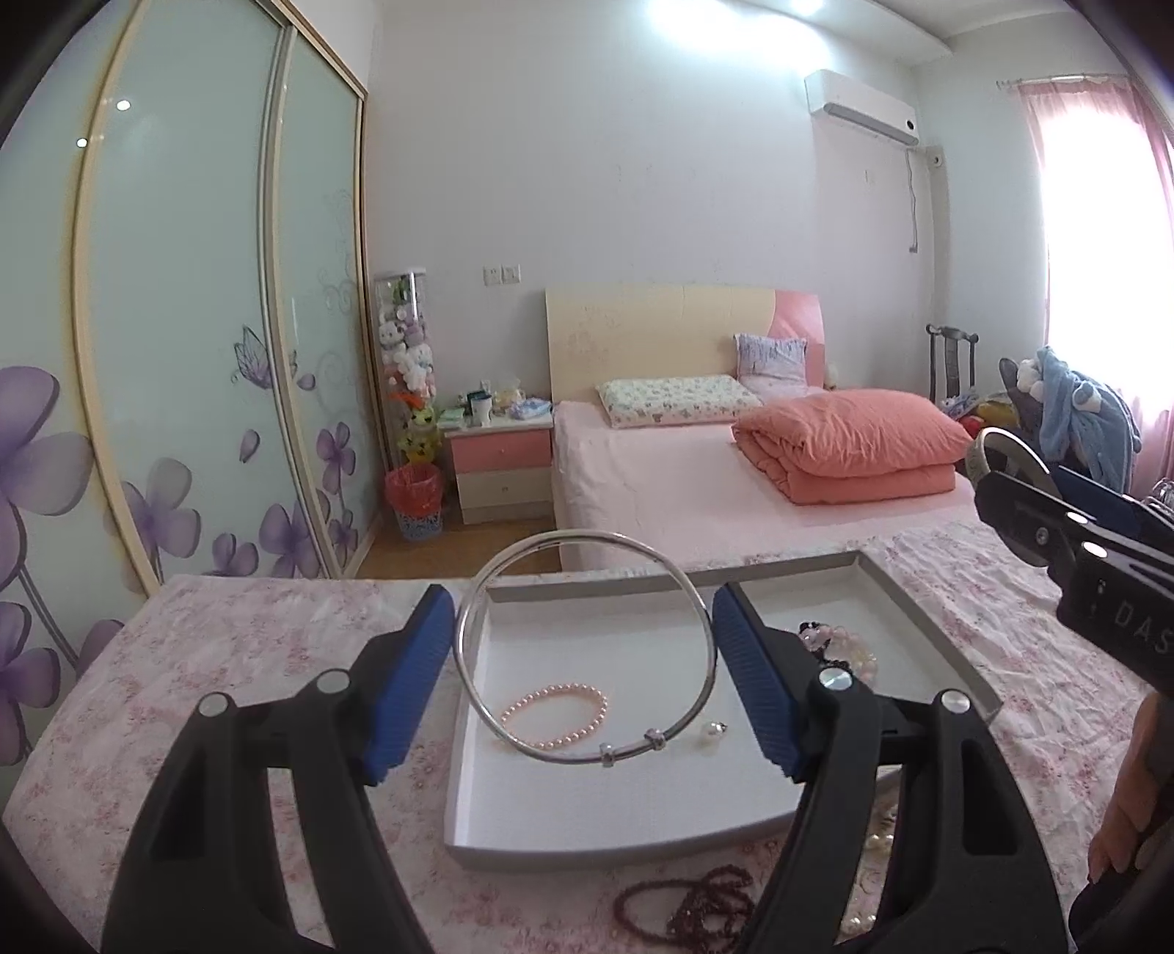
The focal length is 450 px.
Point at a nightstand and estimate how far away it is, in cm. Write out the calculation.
Location: (499, 461)
Edges: (497, 416), (507, 520)
Apparent size = sqrt((507 - 497)^2 + (520 - 416)^2) = 104 px
True size ≈ 47.2 cm
Distance = focal length * true size / apparent size = 450 * 47.2 / 104 = 204.2 cm
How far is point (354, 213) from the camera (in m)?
1.673
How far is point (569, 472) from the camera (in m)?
1.482
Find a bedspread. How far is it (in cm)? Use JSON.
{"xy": [254, 641], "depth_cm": 29.8}
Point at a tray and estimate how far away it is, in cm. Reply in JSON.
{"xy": [629, 637], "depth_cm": 31.7}
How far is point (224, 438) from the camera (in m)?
0.924
